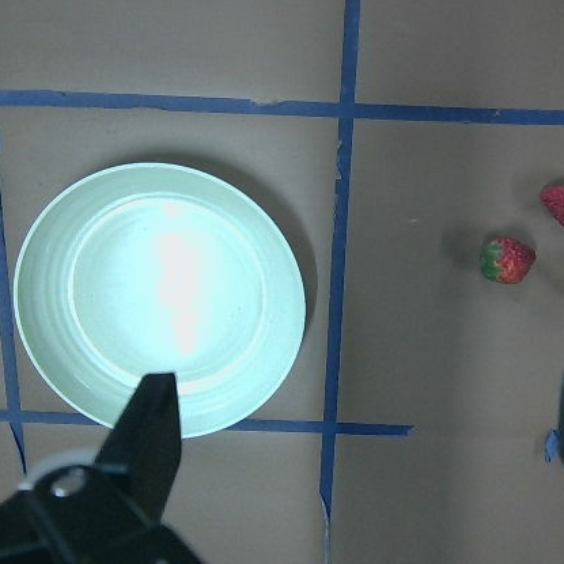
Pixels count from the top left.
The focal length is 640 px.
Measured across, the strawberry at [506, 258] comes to 32 mm.
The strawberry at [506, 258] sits 419 mm from the camera.
